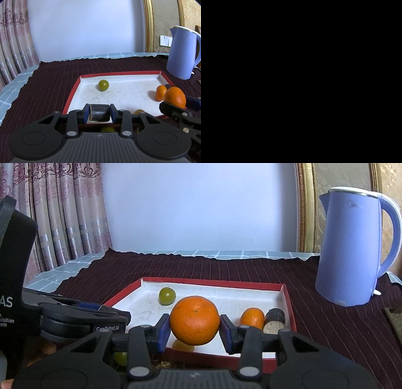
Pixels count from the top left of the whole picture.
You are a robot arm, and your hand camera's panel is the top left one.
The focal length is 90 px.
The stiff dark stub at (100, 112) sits 133 mm from the camera.
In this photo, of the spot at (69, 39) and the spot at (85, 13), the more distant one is the spot at (69, 39).
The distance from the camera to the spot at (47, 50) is 900 mm.
